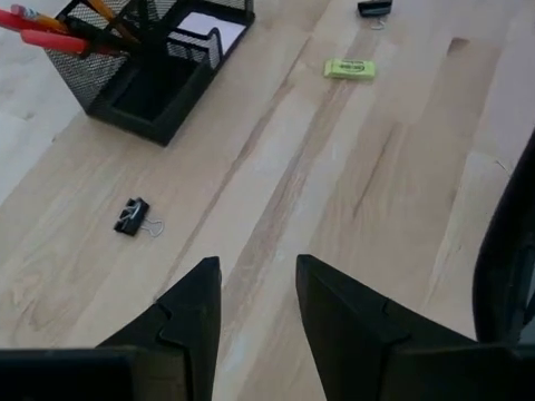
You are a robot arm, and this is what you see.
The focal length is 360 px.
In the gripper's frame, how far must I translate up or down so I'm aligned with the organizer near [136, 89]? 3.9 centimeters up
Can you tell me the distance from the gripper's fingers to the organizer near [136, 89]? 32.7 centimeters
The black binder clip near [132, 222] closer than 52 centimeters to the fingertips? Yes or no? yes
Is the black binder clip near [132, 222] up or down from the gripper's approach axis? down
